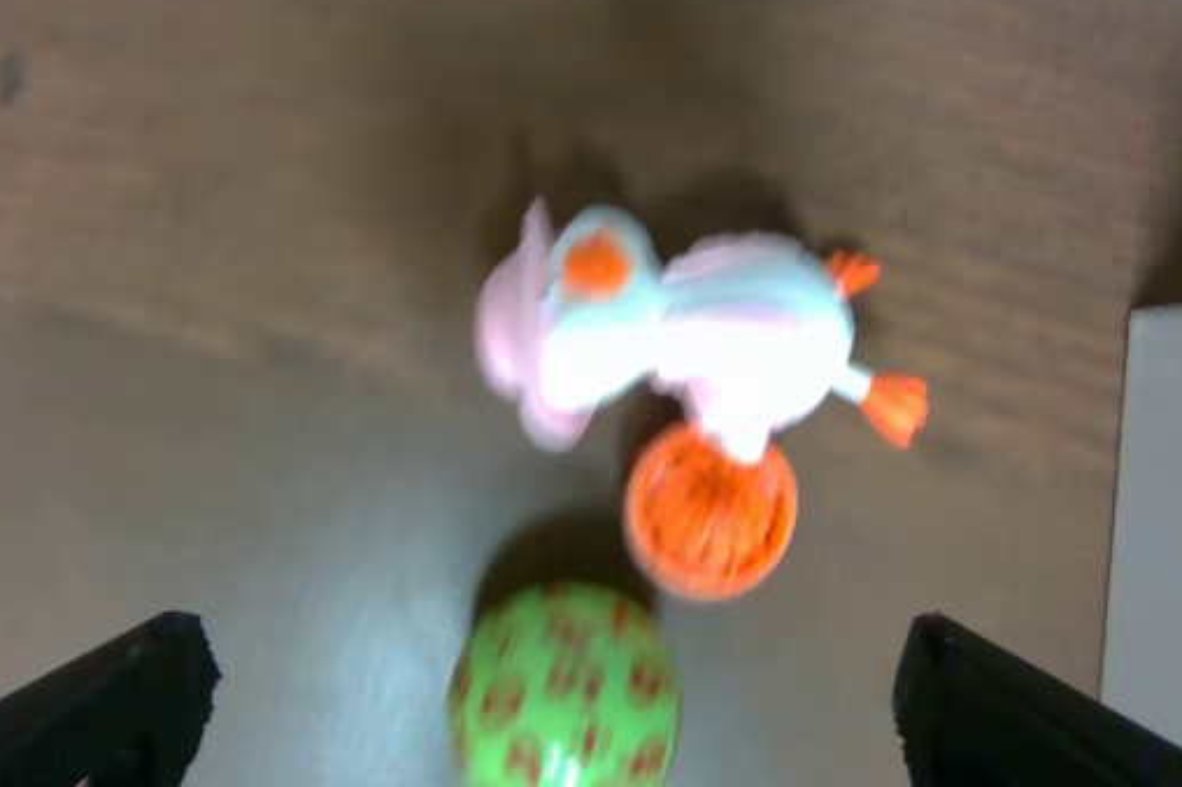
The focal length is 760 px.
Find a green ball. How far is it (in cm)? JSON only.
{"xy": [564, 697], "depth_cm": 18.8}
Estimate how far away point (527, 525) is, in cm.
24.8
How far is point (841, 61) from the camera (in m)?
0.248
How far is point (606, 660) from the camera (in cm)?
19.5
